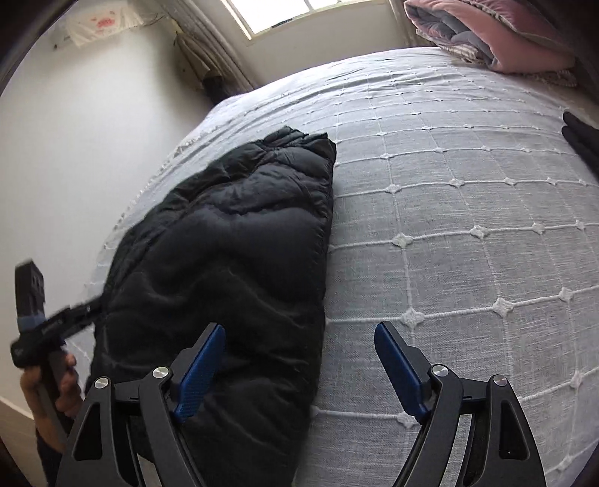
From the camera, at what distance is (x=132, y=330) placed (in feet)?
0.47

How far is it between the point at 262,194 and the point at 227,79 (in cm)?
200.4

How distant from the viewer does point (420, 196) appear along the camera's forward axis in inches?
8.42

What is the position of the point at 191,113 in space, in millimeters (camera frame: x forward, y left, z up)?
(1425, 896, 1214)

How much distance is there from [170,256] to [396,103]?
445mm

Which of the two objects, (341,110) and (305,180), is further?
(341,110)

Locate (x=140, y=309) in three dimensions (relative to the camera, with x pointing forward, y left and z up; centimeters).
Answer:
(14.7, 12.6, -3.6)

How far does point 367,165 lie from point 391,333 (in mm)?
239

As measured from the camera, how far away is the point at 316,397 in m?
0.16

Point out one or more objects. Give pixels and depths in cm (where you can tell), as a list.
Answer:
- jacket (240, 247): 15.6 cm
- white wall (75, 150)

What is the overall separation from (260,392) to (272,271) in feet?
0.26

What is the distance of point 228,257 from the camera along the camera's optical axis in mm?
156

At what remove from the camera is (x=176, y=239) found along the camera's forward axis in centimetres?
16.0

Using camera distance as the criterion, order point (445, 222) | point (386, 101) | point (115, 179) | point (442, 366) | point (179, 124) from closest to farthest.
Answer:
point (442, 366) < point (445, 222) < point (386, 101) < point (115, 179) < point (179, 124)

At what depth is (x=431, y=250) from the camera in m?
0.18

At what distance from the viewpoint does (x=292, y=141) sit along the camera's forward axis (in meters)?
0.23

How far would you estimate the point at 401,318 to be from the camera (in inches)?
6.47

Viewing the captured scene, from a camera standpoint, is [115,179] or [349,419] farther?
[115,179]
